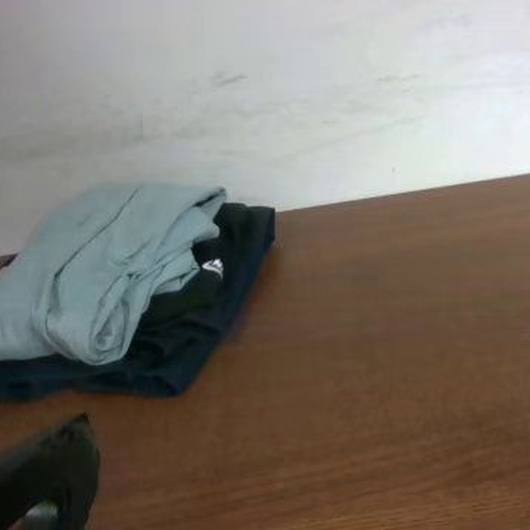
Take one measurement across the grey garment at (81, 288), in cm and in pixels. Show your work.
True size ≈ 20.5 cm
Edges: (20, 358), (172, 186)
Size in pixels = √((172 - 20)² + (358 - 186)²) = 230 px
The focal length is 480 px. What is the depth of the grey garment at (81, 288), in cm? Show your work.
Depth = focal length × true size / size in pixels = 480 × 20.5 / 230 = 42.8 cm
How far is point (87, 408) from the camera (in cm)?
35.1
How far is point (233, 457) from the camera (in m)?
0.30
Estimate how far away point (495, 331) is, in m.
0.37
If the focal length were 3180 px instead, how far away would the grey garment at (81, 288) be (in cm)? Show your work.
Depth = focal length × true size / size in pixels = 3180 × 20.5 / 230 = 283.4 cm
